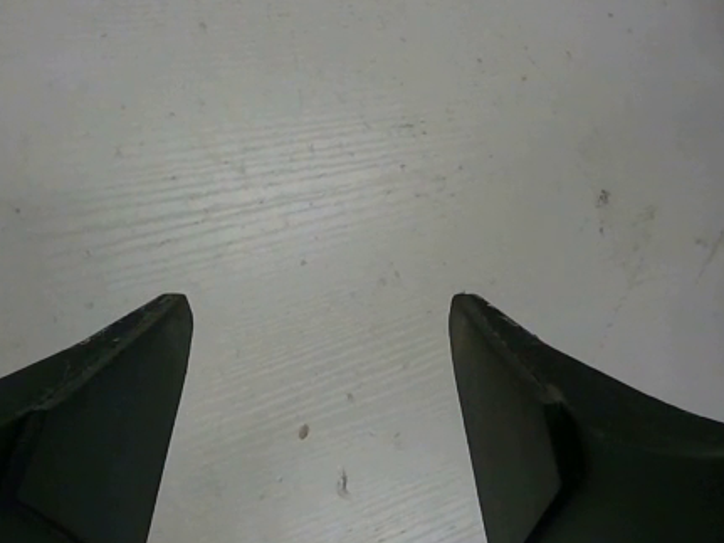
Which one is closer to the lens, the spot at pixel (158, 226) or the spot at pixel (508, 434), in this image? the spot at pixel (508, 434)
How far from the camera would you say the spot at pixel (183, 195) is? approx. 26.3 centimeters
which one closer to camera, the spot at pixel (115, 478) or the spot at pixel (403, 24)? the spot at pixel (115, 478)
